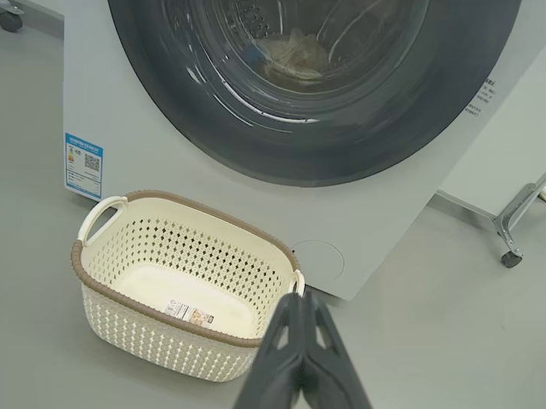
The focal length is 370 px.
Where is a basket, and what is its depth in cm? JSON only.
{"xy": [187, 275], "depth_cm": 66.1}
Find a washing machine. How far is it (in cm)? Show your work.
Pixel: (281, 101)
Opposite edges: (65, 141), (471, 141)
Size in pixels = 471 - 65 = 406 px
Actual size ≈ 64.3 cm
Distance from the camera = focal length × actual size / size in pixels = 370 × 64.3 / 406 = 58.6 cm
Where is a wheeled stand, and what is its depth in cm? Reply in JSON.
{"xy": [8, 17], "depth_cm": 109.5}
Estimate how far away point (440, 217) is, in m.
1.34
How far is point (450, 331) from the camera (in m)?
0.87
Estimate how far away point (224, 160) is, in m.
0.55
